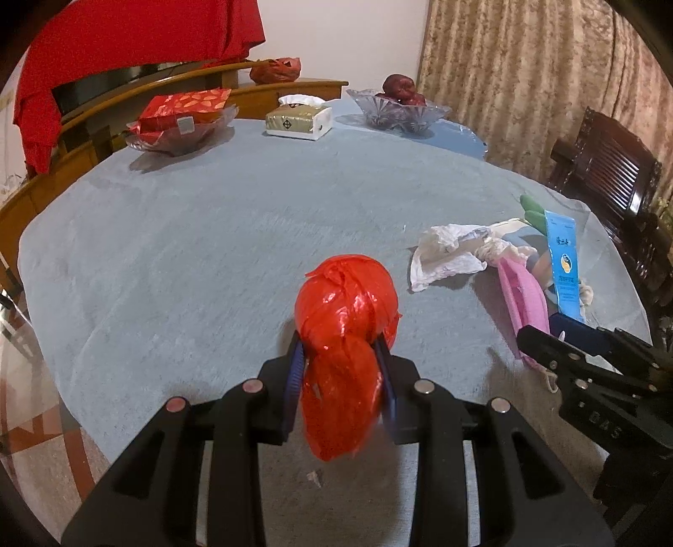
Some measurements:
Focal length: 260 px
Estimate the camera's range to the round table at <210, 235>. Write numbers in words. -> Twenty-three centimetres.
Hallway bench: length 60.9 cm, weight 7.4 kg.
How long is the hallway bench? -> The hallway bench is 60.9 cm long.
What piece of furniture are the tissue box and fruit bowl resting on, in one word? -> Table
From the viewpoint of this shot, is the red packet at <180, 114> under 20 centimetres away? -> No.
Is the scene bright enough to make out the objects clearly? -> Yes, the room is lit well enough to see the objects clearly.
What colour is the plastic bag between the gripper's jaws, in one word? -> Red
